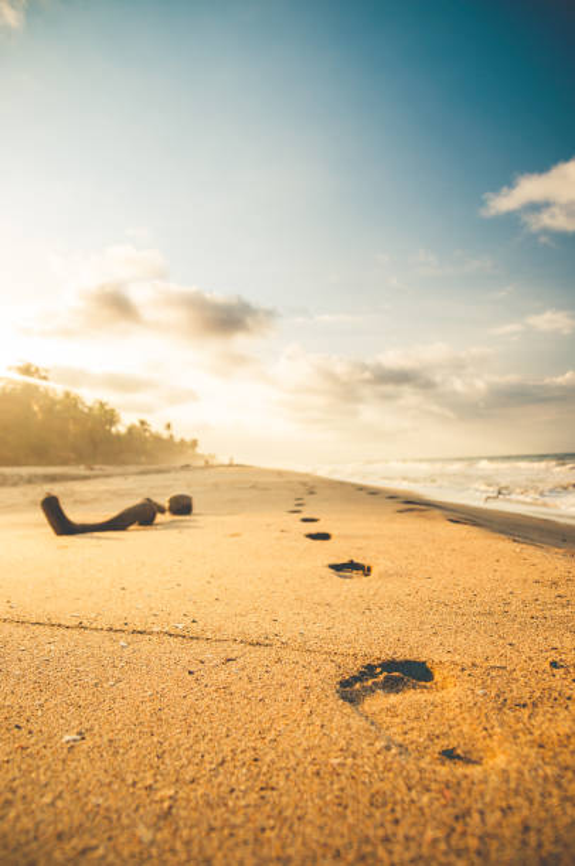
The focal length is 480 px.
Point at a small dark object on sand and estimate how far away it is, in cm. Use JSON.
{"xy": [108, 525], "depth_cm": 166.2}
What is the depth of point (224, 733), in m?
0.466
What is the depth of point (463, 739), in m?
0.454
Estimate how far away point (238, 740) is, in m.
0.457
